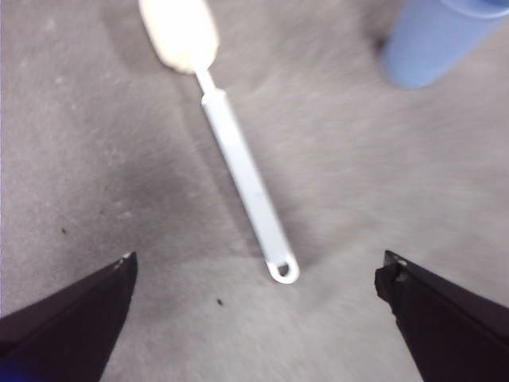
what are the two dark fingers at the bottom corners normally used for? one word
Gripping
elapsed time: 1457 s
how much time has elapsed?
1457 s have elapsed.
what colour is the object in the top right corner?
It's blue.
left or right to line up w/ the spot at pixel (x=238, y=171)?
left
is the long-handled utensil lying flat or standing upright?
It's lying flat on the surface.
